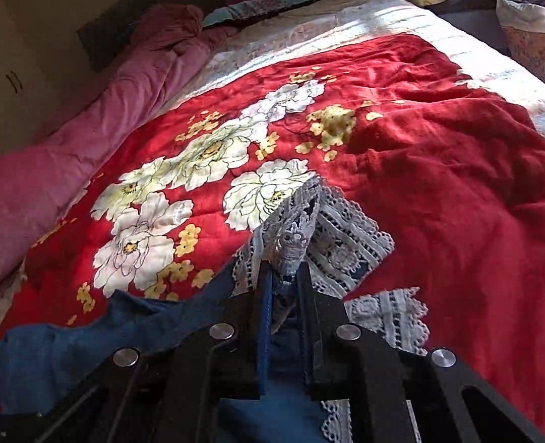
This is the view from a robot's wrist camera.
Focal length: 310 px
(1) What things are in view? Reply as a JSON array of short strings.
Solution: ["black gripper", "red floral fabric", "dark blue fabric with lacy trim", "pink fabric", "white patterned fabric"]
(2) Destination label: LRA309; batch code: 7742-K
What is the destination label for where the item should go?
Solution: The destination label is LRA309.
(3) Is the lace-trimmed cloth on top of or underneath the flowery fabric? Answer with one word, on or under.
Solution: On
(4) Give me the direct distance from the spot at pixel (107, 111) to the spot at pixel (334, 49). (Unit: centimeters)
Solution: 63.0
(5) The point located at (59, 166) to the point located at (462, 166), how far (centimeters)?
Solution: 76.0
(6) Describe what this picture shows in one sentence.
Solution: A black gripper reaches over a bed with a red floral cover, where dark blue fabric with pale lacy trim is bunched up.
